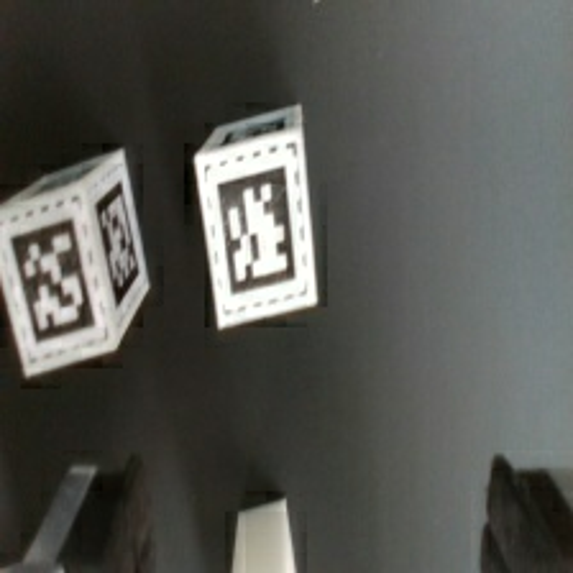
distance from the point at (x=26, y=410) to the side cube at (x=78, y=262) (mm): 69
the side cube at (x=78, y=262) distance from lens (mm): 121
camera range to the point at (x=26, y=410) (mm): 164
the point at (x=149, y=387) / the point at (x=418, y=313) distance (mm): 107
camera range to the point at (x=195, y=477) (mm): 170
